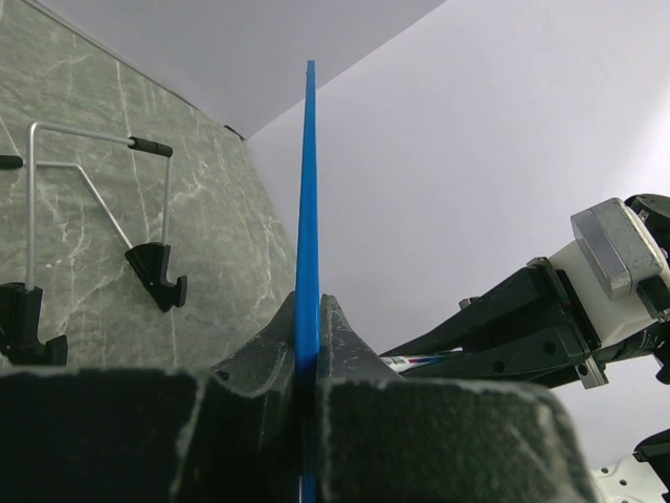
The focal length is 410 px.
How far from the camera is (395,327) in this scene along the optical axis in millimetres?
797

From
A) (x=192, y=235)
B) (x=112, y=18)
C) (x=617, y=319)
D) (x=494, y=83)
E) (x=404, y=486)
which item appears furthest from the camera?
(x=494, y=83)

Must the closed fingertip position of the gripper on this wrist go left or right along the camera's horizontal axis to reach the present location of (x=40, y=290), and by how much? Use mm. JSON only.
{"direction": "left", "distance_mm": 182}

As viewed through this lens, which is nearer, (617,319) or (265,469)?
(265,469)

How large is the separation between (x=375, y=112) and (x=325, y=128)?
0.364 ft

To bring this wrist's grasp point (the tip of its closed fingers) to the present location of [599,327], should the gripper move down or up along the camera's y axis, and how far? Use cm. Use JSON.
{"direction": "down", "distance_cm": 2.3}

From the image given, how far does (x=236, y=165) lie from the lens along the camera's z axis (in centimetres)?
78.9

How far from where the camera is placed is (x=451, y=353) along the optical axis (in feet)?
0.917

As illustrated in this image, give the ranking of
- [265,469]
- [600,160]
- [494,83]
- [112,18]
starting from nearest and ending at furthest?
1. [265,469]
2. [112,18]
3. [600,160]
4. [494,83]

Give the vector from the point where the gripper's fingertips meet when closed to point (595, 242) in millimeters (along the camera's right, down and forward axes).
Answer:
(134, -23, 49)

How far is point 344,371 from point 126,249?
389 mm

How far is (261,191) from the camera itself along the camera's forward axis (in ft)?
2.748

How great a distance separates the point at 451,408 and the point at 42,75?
1.786ft

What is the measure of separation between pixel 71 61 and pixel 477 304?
1.750 ft

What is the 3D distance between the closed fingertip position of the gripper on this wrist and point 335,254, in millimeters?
696

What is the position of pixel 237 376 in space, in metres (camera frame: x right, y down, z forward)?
(-0.018, 0.022, 0.075)

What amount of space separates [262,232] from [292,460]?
0.671 m

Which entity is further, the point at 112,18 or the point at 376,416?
the point at 112,18

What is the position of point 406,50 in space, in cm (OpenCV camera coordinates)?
(14.9, -41.4, 83.0)

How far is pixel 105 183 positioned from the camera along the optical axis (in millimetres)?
429

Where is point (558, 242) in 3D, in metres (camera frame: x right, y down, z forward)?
(0.397, -0.020, 0.719)

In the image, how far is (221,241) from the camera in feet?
1.921

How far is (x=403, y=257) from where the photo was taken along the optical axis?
2.632 ft

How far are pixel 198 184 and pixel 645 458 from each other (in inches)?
26.01

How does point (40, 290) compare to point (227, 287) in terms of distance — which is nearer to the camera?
point (40, 290)

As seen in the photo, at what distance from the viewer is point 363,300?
2.691 ft

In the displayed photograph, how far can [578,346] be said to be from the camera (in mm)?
221
